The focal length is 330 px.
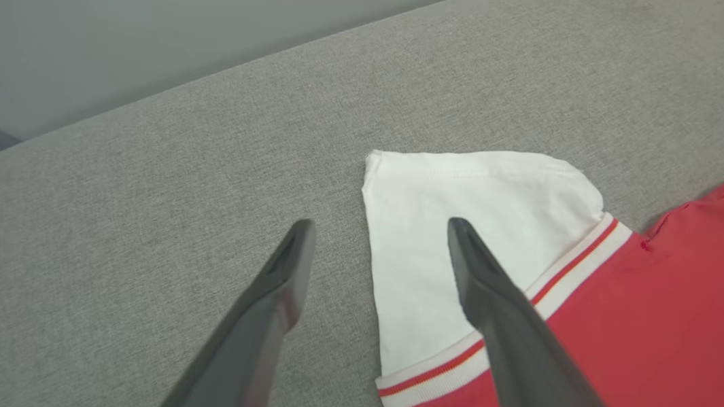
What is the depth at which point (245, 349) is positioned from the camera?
6.7 centimetres

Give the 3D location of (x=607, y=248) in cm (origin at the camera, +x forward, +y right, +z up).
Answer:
(17.8, 13.6, -2.5)

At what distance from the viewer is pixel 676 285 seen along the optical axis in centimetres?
17.6

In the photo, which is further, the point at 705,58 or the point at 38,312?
the point at 705,58

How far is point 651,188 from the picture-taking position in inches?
7.68

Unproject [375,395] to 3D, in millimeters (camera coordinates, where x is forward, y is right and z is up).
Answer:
(154, 6, -91)

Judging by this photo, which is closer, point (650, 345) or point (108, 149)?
point (650, 345)

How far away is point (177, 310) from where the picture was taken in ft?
0.536

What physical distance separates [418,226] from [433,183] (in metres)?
0.028

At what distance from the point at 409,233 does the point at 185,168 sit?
13.3 centimetres

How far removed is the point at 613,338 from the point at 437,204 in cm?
11.4

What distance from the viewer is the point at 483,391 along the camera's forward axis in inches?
6.02

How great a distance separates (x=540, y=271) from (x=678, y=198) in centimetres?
10.9

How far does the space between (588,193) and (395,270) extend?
122mm

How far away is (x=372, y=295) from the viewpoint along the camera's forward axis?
0.551ft

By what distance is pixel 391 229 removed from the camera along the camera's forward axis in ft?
0.590

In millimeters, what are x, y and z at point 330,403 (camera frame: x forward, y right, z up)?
(152, -15, -93)

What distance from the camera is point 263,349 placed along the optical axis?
0.227 ft

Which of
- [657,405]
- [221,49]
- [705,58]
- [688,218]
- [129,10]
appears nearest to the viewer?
[657,405]

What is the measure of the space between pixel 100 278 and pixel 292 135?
12.6cm

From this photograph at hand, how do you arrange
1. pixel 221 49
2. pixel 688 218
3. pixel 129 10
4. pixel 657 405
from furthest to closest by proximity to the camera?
1. pixel 221 49
2. pixel 129 10
3. pixel 688 218
4. pixel 657 405

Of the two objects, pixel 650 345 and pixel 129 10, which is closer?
pixel 650 345

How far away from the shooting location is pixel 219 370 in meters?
0.062
